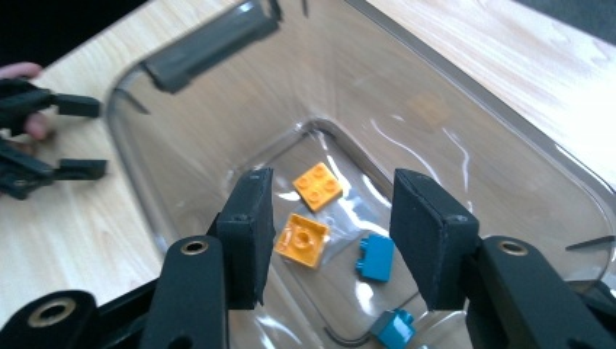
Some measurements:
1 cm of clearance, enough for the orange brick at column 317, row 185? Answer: no
